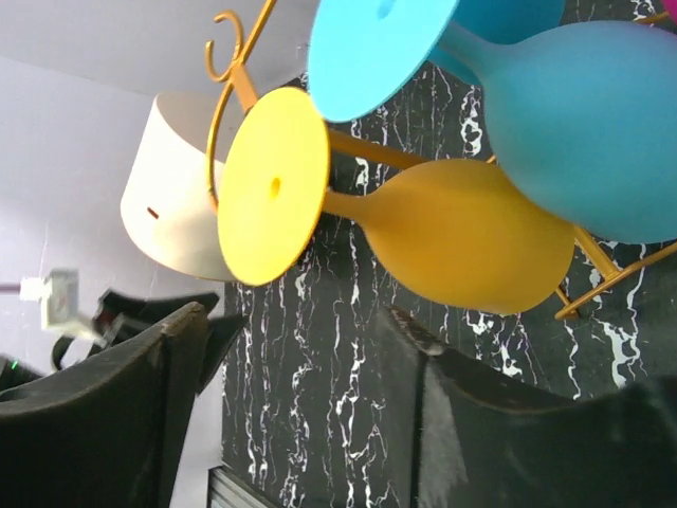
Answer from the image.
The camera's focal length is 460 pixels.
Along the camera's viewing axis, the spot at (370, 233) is 0.213m out.
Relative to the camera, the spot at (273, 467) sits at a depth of 0.755m.
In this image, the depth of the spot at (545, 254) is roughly 0.234m.
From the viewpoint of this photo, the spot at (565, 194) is 0.183m away.
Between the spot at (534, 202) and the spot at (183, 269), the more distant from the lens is the spot at (183, 269).
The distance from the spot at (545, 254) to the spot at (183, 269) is 0.462m.
